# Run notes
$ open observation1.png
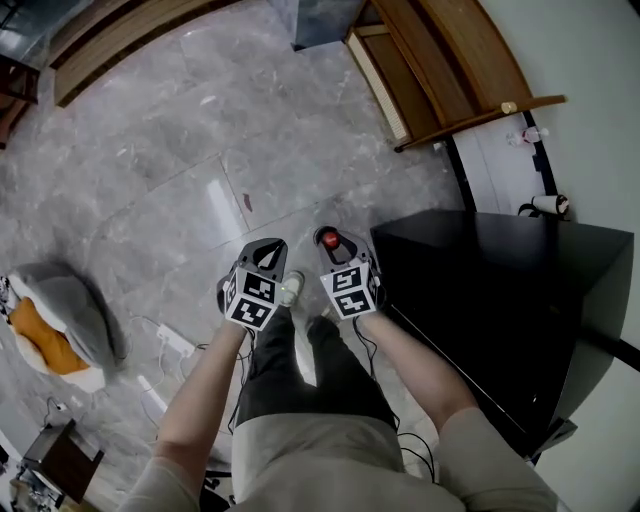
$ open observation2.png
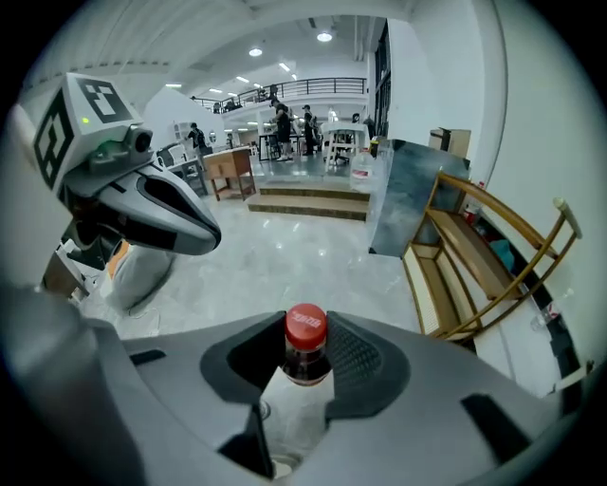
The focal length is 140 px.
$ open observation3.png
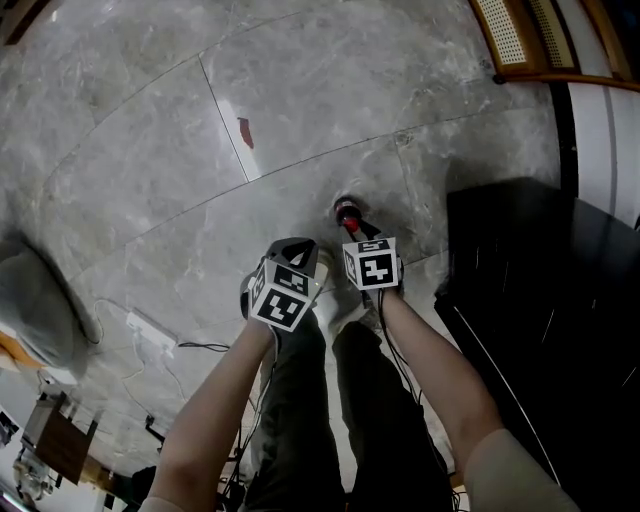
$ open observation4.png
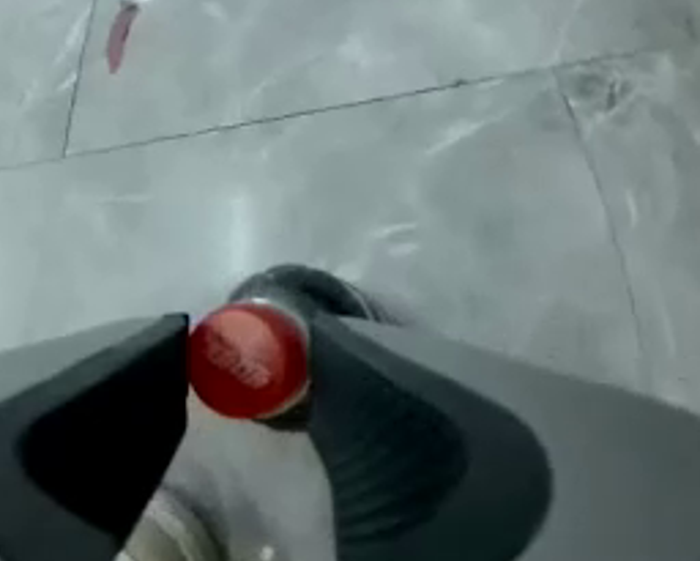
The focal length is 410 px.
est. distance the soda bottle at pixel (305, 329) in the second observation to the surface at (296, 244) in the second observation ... 1.16 meters
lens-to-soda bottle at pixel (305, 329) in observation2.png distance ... 0.10 meters
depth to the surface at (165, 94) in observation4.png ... 0.30 meters
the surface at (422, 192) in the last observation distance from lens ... 0.28 meters
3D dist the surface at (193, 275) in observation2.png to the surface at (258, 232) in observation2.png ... 0.73 meters
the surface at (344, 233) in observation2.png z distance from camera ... 1.35 meters
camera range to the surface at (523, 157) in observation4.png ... 0.28 meters
